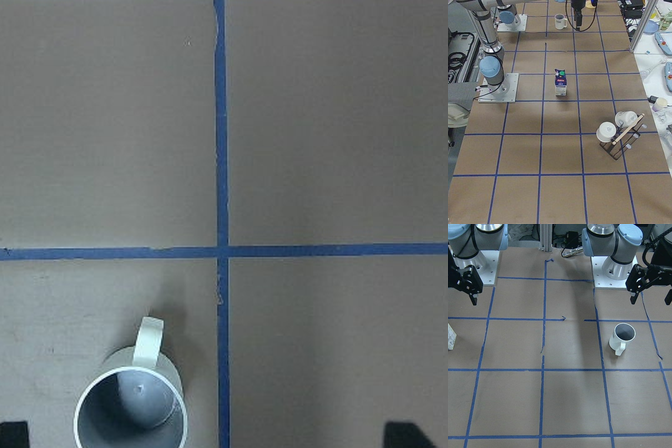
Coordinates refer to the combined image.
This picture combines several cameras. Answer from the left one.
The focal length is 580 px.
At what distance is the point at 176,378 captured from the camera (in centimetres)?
48.2

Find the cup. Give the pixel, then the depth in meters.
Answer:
[132, 428], 0.503 meters

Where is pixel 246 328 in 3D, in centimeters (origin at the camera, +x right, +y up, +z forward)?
(2.0, -9.3, 52.1)

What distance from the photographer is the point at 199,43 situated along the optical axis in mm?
519

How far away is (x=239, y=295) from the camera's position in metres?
0.520

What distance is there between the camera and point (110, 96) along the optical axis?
0.510 metres

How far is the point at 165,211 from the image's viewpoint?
0.514 m

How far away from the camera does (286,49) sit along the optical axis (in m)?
0.526

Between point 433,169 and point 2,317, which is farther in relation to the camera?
point 433,169

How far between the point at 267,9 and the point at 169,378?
1.085 feet

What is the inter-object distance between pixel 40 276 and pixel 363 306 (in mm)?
289

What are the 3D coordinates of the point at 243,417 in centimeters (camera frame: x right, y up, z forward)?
(1.7, -17.3, 52.0)

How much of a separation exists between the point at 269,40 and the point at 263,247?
185 millimetres

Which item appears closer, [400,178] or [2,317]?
[2,317]

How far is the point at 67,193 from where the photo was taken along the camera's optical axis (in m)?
0.506

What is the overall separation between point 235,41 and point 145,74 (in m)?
0.085

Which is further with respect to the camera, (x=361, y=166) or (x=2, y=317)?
(x=361, y=166)

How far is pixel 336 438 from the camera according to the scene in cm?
52.7
